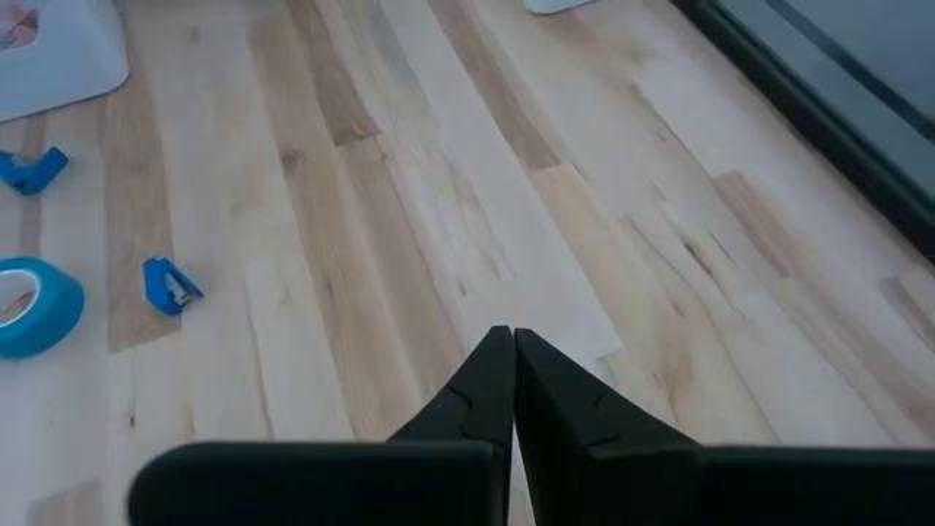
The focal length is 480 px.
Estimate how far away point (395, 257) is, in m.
0.33
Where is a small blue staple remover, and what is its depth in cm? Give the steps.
Pixel: (173, 291)
Opposite edges: (143, 264), (185, 306)
Apparent size = √((185 − 143)² + (306 − 264)²) = 59 px
True size ≈ 3.9 cm
Depth = focal length × true size / apparent size = 480 × 3.9 / 59 = 31.7 cm
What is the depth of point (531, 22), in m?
0.46
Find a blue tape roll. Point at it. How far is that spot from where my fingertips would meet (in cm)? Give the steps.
Where the fingertips would meet: at (514, 345), depth ≈ 10.9 cm
Blue tape roll: at (37, 329), depth ≈ 29.1 cm
Forward = object depth − fingertip depth = 29.1 − 10.9 = 18.2 cm
Right of the fingertips ≈ -27.7 cm
Down from the fingertips ≈ 2.2 cm
Distance = √(forward² + right² + down²) = √(18.2² + (-27.7)² + 2.2²) = 33.2 cm
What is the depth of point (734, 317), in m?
0.31
